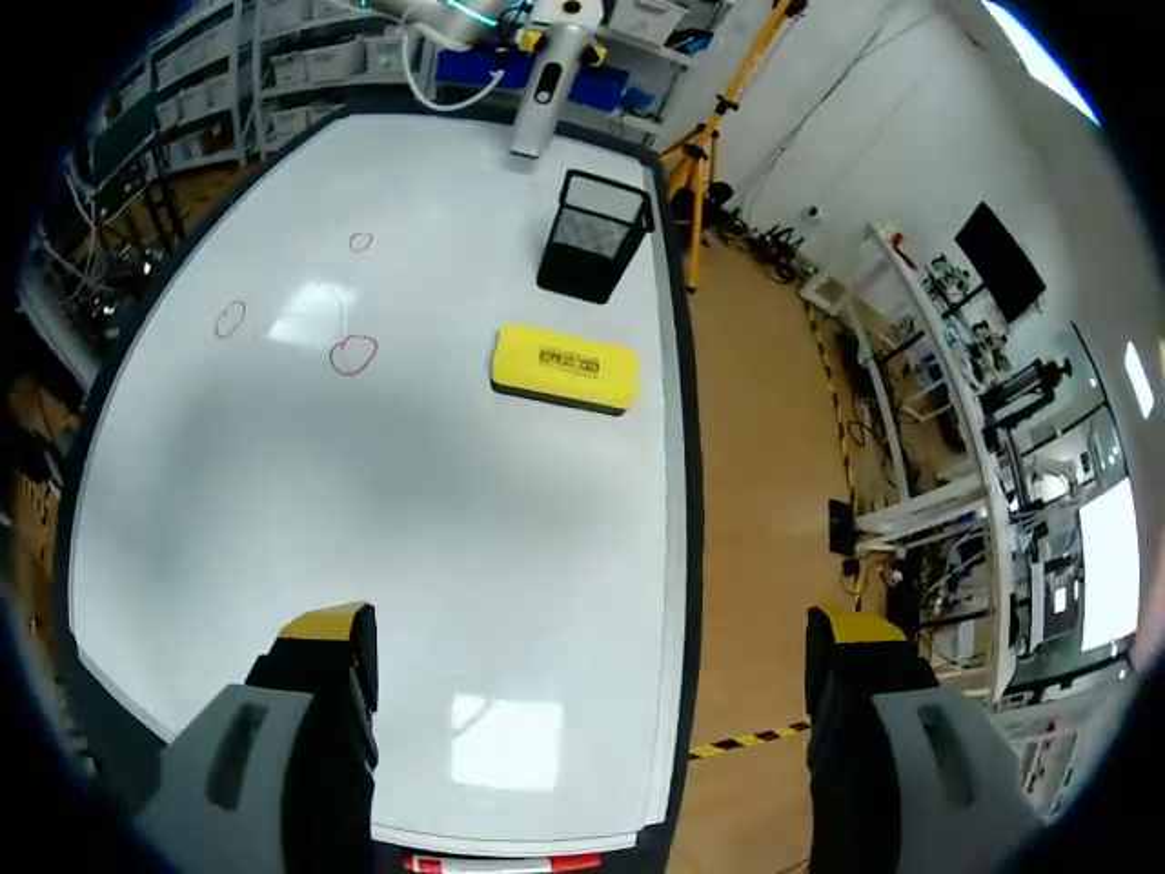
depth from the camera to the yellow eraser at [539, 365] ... 26.8 centimeters
